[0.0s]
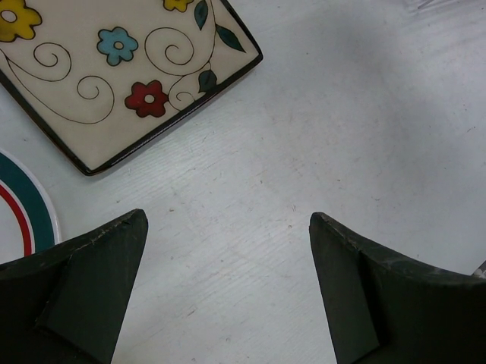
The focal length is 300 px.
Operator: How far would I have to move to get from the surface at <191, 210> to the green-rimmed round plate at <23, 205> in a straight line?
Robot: roughly 135 mm
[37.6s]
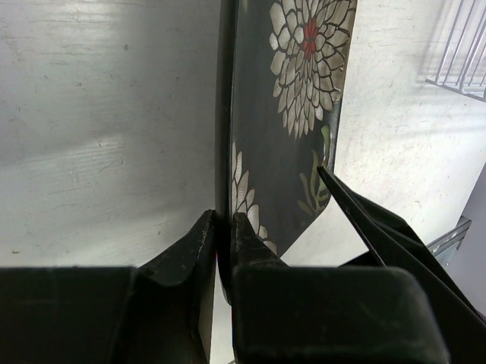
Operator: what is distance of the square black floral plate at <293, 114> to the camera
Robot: roughly 189 mm
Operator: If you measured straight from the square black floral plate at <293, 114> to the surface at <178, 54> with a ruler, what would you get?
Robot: roughly 82 mm
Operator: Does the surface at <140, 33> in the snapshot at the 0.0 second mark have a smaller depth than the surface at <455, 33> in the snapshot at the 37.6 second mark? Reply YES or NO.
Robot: YES
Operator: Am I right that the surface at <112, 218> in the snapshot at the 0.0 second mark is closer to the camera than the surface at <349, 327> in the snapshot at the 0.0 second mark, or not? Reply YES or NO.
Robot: NO
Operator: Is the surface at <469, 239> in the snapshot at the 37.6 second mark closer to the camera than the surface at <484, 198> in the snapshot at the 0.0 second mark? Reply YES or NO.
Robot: NO
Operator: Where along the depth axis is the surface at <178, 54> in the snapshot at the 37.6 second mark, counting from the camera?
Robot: roughly 191 mm
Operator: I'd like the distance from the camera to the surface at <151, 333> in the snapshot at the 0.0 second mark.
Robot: roughly 258 mm
